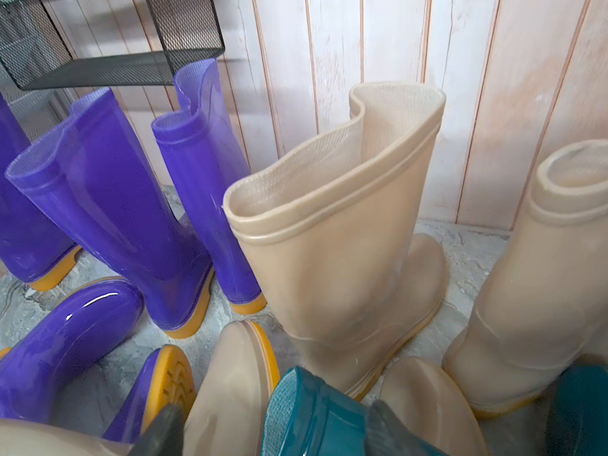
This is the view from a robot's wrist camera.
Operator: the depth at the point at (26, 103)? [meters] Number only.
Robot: 0.587
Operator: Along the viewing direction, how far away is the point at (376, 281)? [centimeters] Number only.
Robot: 25.8
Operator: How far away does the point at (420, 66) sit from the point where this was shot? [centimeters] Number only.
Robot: 43.6
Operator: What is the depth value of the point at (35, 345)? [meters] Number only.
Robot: 0.360
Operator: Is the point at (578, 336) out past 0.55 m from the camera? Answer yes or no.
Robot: No
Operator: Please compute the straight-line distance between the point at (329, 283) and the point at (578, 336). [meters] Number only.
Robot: 0.195
